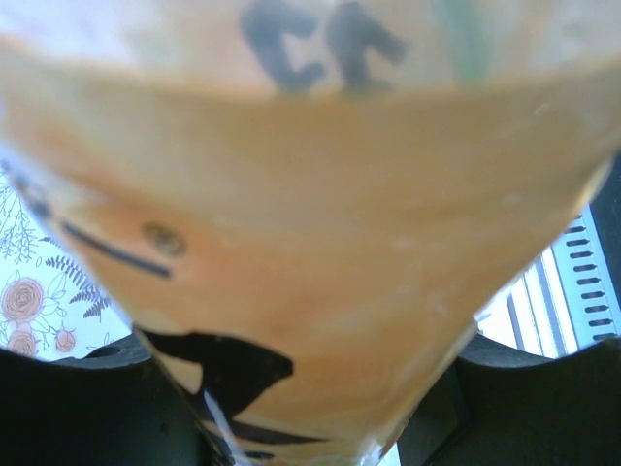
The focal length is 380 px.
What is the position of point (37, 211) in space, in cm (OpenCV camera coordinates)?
(-25.5, -2.1, 35.6)

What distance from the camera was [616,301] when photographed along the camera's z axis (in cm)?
30.7

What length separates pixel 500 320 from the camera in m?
0.310

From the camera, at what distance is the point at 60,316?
0.332 m

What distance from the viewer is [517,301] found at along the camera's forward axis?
0.312 metres

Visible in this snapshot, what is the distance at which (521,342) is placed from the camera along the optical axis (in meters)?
0.306

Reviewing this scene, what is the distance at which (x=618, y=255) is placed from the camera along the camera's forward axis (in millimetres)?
314

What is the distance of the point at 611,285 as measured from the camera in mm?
309

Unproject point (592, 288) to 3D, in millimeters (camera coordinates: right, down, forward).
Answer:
(235, 45, 310)

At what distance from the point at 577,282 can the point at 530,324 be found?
2.18 inches

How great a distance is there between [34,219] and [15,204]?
2.7 cm

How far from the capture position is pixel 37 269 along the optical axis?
13.50 inches

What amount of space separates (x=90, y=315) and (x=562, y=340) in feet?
1.303

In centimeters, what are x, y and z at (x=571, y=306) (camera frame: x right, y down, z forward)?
(21.7, 5.9, 30.8)

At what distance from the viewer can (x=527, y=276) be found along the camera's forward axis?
316 mm
